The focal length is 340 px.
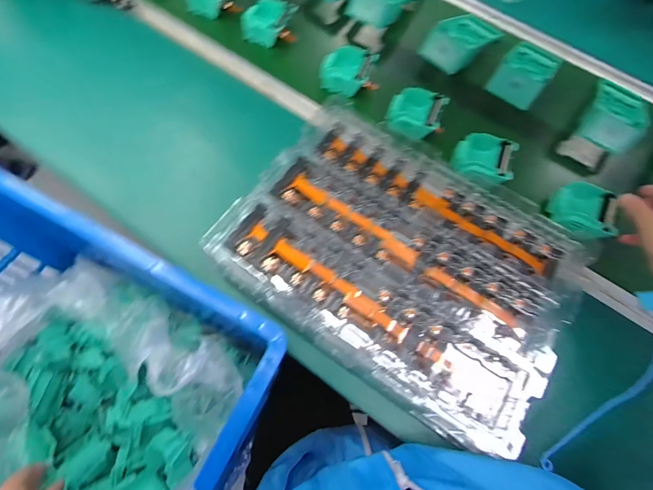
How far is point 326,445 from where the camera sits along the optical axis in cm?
46.4

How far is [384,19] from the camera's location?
2.238 ft

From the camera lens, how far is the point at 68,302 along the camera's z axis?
521 mm

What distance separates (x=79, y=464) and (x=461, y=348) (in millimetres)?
628

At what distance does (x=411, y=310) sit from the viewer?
38.6 centimetres

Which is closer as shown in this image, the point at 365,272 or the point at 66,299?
the point at 365,272

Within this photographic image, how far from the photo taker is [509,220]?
0.434 metres

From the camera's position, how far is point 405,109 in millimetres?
576

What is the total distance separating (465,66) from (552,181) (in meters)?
0.260

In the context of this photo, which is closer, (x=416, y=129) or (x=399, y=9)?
(x=416, y=129)

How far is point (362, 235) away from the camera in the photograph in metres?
0.423

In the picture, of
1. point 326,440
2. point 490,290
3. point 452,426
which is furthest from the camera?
point 326,440

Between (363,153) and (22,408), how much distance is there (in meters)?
0.650

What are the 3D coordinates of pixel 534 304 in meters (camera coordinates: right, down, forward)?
(0.235, 0.068, 0.385)

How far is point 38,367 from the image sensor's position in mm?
579

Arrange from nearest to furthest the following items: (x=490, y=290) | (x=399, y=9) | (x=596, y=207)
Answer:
1. (x=490, y=290)
2. (x=596, y=207)
3. (x=399, y=9)

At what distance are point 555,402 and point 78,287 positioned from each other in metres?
0.688

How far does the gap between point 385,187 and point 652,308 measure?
33.7cm

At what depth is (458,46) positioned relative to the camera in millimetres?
650

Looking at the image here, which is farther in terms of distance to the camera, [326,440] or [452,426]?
[326,440]

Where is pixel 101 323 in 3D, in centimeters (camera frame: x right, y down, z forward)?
(-35.1, 12.3, 53.3)

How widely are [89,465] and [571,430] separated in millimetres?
705

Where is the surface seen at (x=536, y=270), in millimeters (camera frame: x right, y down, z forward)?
(256, 31, 416)
